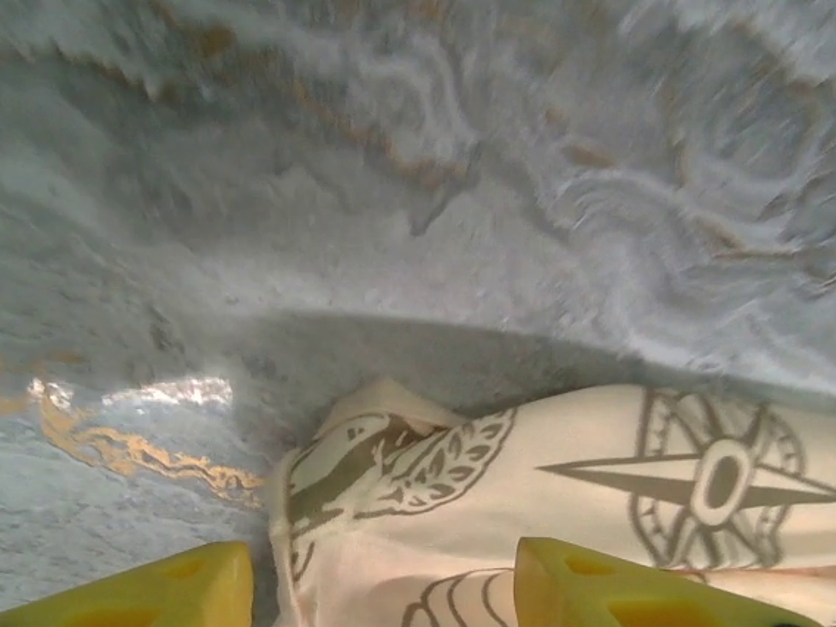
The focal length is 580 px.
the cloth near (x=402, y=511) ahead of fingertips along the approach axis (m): 0.023
